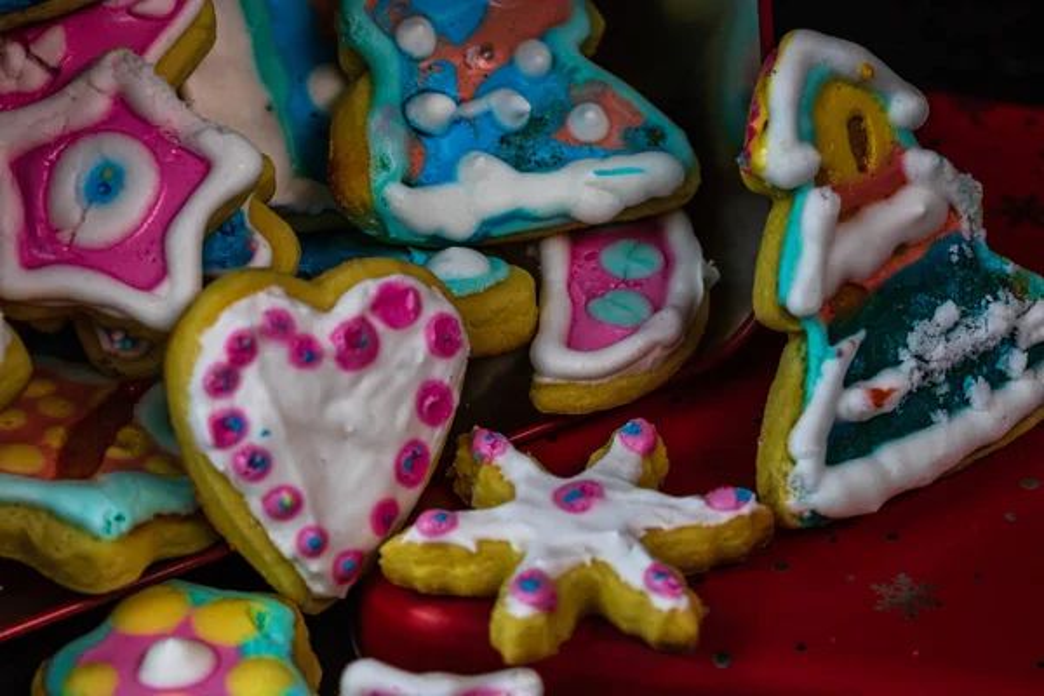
### Verify: width of the heart-shaped cookie at column 315, row 413 > 4 centimeters?
A: Yes B: No
A

### What's the end-to-end length of the iced cookie with polka dots at column 576, row 542?
A: 7.6 centimeters B: 2.3 centimeters C: 4.2 centimeters
A

